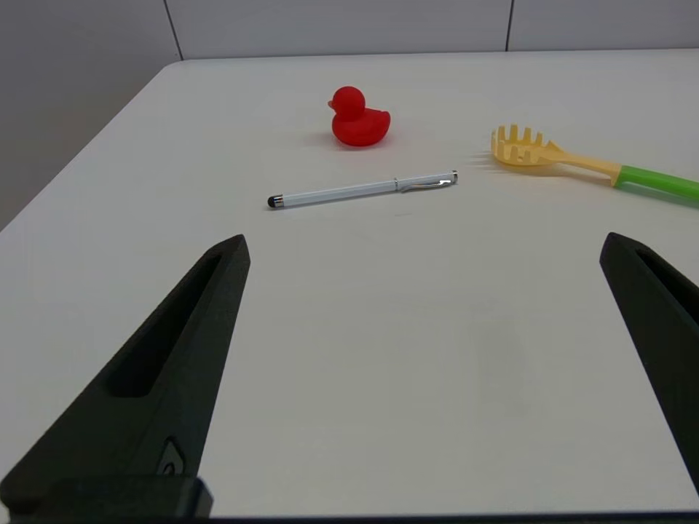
If your gaze crosses the photo side to side and lands on the green handle earlier than the red duck, which edge is it heading toward, left or right?
Answer: Left
Suppose the green handle and the red duck swapped spots. In the image, which side of the green handle would the red duck then be on: right or left?
Answer: Right
